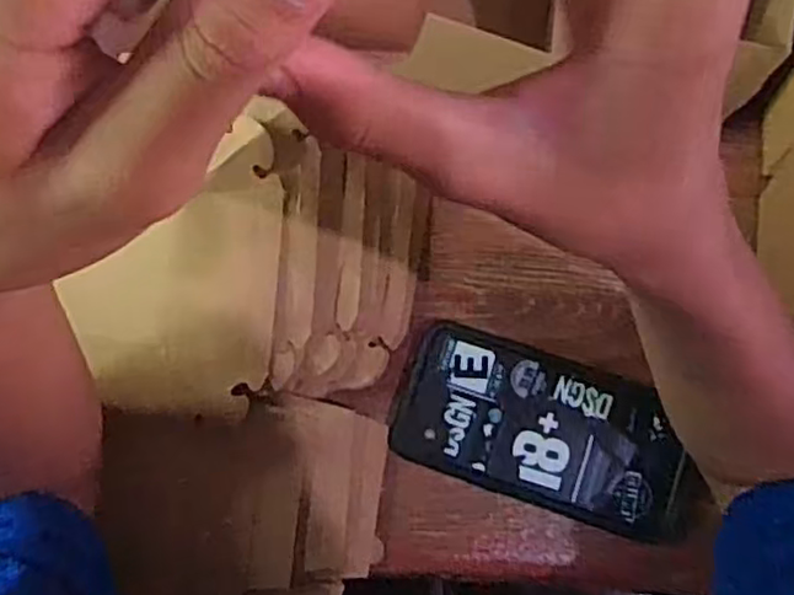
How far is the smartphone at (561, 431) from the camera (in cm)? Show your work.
Edge pixels: (402, 384), (696, 481)
Real size across the line of sight ≈ 15.8 cm
Size in the image = √((696 − 402)² + (481 − 384)²) = 310 px
Focal length ≈ 790 px
Depth = focal length × real size / size in the image = 790 × 15.8 / 310 = 40.3 cm
